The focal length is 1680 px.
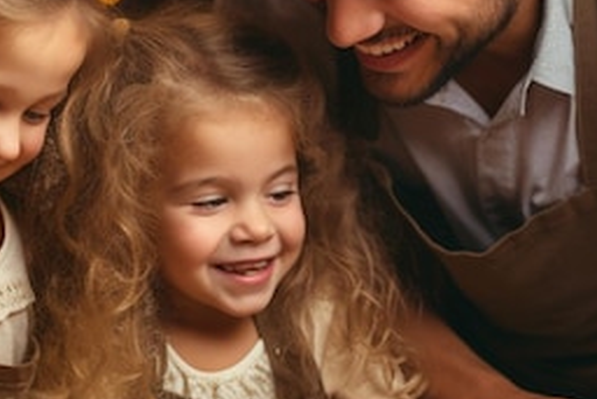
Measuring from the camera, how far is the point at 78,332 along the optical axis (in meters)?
1.67

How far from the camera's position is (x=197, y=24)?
184 cm

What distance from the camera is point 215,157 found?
1732 mm

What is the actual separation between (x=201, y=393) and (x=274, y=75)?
35 cm

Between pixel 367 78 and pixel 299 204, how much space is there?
0.15 m

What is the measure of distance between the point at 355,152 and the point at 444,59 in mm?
202

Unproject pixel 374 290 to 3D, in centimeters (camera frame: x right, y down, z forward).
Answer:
(8, 10, 187)

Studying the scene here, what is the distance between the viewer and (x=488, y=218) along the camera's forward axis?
1.92 m

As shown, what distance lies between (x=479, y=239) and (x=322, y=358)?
9.3 inches

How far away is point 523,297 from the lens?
1916 mm

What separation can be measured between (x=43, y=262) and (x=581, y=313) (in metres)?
0.63

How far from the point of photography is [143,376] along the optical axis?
1718mm

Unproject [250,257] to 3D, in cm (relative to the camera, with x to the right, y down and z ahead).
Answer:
(-5, 6, 173)

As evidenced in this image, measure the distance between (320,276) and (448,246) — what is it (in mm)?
175

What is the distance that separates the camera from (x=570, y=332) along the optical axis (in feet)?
6.42

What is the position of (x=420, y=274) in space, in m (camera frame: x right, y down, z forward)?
(0.14, 0.09, 1.95)

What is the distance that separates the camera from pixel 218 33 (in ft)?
6.03

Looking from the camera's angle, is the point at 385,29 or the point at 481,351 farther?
the point at 481,351

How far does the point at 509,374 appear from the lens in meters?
2.02
